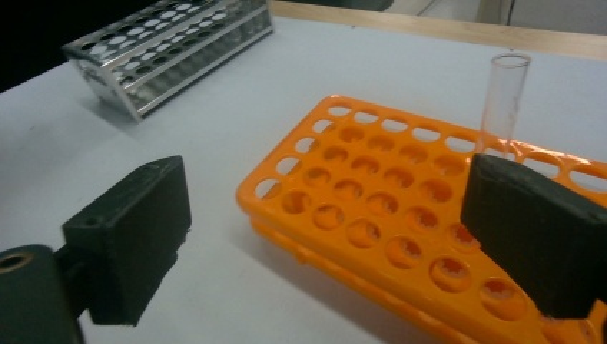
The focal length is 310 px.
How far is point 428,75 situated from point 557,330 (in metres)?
0.272

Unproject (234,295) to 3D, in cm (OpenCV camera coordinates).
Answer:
(-4.5, 8.1, 20.3)

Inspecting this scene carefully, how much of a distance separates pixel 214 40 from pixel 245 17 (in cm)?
5.6

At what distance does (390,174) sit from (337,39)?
0.962 feet

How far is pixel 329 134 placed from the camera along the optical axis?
8.76 inches

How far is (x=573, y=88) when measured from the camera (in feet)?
0.941

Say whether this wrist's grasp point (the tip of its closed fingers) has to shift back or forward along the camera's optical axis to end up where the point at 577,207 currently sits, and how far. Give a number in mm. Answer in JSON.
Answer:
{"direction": "back", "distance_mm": 50}

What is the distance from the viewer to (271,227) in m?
0.192

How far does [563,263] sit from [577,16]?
2.243 metres

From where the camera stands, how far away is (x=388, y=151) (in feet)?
0.666

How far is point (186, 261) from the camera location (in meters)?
0.226

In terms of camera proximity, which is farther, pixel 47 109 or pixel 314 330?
pixel 47 109

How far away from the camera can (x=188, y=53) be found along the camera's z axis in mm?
372

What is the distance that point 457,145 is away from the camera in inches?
8.08

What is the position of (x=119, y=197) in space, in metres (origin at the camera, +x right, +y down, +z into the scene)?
(-0.043, 0.006, 0.073)

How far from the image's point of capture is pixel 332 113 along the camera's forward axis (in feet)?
0.851

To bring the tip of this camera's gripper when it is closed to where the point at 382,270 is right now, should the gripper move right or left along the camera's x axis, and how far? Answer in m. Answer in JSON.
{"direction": "right", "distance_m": 0.030}

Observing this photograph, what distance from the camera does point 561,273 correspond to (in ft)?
0.212

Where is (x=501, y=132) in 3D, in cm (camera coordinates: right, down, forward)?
(10.3, -2.0, 16.0)

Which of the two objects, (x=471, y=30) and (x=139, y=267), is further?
(x=471, y=30)

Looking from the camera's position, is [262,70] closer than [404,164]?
No

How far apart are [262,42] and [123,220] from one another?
1.411ft

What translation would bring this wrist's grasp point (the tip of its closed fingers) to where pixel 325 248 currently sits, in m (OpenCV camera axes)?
(0.003, 0.035, 0.055)

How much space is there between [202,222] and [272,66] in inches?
9.22

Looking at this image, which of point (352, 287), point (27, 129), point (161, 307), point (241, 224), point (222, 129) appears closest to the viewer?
point (352, 287)

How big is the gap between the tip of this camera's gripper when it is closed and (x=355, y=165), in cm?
9.3

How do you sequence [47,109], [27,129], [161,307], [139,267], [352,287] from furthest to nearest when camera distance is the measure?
[47,109], [27,129], [161,307], [352,287], [139,267]
